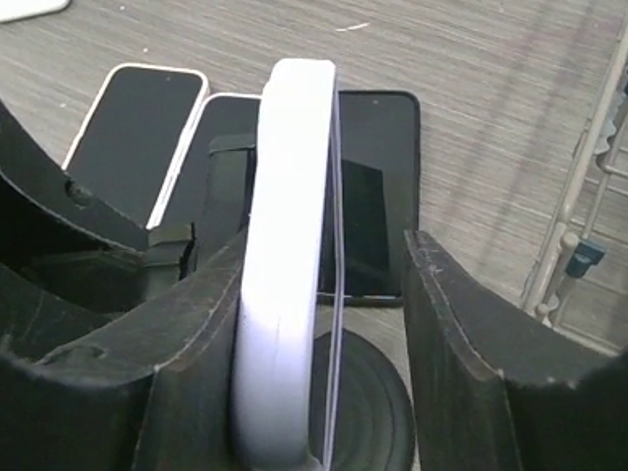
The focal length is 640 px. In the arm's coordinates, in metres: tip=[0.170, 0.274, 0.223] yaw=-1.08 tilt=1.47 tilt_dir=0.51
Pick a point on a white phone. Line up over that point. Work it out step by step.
White phone: at (289, 270)
Spot straight below the gripper: (336, 248)
Gap right in the image ≈ -0.003 m
Gap up in the image ≈ -0.025 m
Image right, in the arm's axes = (cos(yaw), sin(yaw)) = (cos(-1.08), sin(-1.08)) = (0.471, -0.882)
Image up, in the arm's axes = (-sin(yaw), cos(yaw)) = (0.882, 0.471)
Move = gap right · image right + gap up · image up = -0.003 · (0.471, -0.882) + (-0.025) · (0.882, 0.471) = (-0.023, -0.009) m
Target = tip + move = (0.170, 0.274) + (-0.023, -0.009) = (0.147, 0.265) m
Distance to move = √((-0.023)² + (-0.009)²) = 0.025 m
Lined up before the move (within 0.02 m)? 0.025 ≥ 0.02, so no
